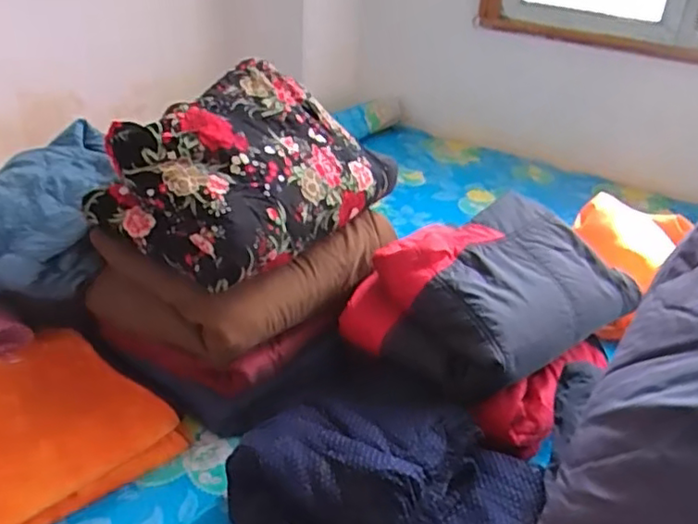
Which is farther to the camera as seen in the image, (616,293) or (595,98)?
(595,98)

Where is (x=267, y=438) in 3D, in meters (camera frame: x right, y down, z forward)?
(-0.098, 0.211, 0.751)

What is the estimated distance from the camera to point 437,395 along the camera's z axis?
829mm

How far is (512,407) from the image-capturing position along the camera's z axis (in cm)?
79.8

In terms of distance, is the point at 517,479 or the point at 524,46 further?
the point at 524,46

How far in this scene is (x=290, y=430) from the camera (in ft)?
2.471

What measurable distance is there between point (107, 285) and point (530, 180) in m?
1.127

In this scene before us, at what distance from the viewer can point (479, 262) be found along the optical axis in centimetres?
88.1

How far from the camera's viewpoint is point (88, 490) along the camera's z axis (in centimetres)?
75.5

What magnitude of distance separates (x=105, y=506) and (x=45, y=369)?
0.225 m

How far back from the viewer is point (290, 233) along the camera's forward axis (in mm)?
791

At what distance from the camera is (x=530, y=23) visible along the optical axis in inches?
64.22

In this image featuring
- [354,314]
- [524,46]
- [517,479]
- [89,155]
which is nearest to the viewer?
[517,479]

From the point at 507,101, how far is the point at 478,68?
146mm

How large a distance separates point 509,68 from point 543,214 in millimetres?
920

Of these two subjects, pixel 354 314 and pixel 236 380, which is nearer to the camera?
pixel 236 380

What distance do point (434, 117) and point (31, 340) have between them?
1.446 metres

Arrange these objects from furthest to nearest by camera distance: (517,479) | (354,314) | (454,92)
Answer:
(454,92), (354,314), (517,479)

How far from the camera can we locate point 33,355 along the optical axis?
0.890 metres

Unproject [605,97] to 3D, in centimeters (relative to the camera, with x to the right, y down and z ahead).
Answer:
(73.1, -46.8, 179.1)

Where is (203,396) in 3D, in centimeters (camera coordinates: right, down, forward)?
(-20.2, 18.6, 87.0)

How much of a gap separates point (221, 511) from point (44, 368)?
1.085 feet

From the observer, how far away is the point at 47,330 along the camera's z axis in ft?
3.010
